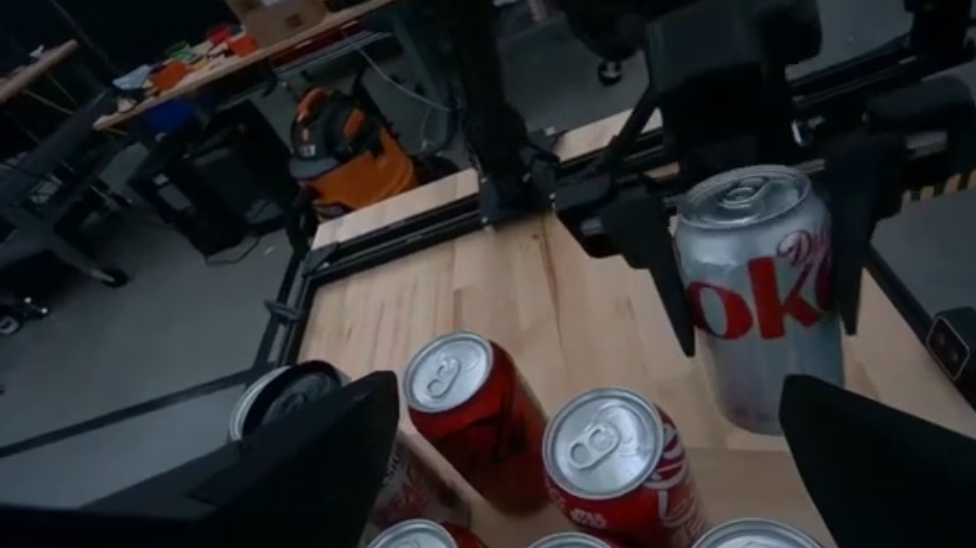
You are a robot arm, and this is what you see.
> Before I pick it up, is the red Coca-Cola can located at (476, 411) wider than 4cm?
yes
> Which is farther out, the red Coca-Cola can located at (476, 411) or the silver can located at (753, 225)? Answer in a sentence.
I'd go with the red Coca-Cola can.
